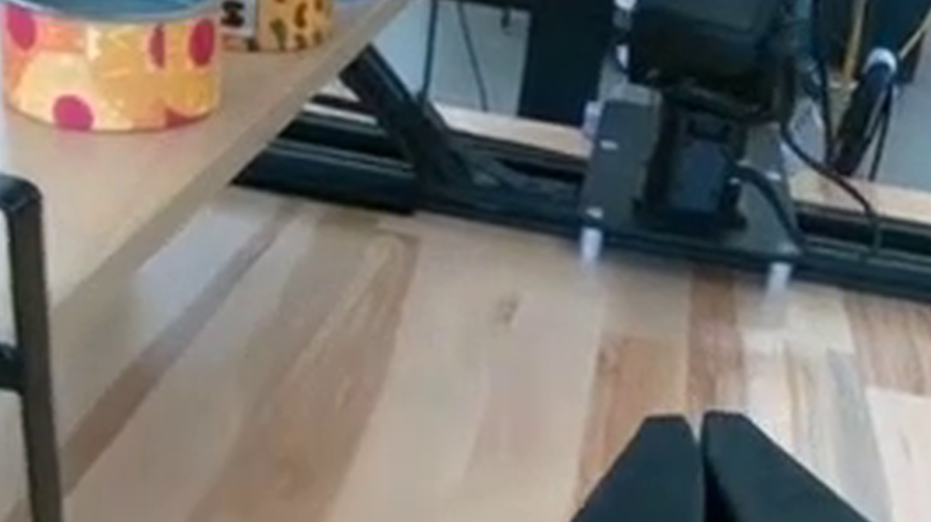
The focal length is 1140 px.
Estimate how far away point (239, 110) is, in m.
0.356
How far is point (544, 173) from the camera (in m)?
0.697
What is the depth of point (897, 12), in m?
1.532
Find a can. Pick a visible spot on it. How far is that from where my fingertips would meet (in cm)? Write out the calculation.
Where the fingertips would meet: at (688, 474), depth ~ 10.9 cm
Can: at (110, 29), depth ~ 31.1 cm
Ahead = object depth - fingertip depth = 31.1 - 10.9 = 20.2 cm
Right of the fingertips ~ -14.0 cm
Down from the fingertips ~ -8.8 cm
Distance = sqrt(ahead**2 + right**2 + down**2) = sqrt(20.2**2 + (-14.0)**2 + (-8.8)**2) = 26.1 cm
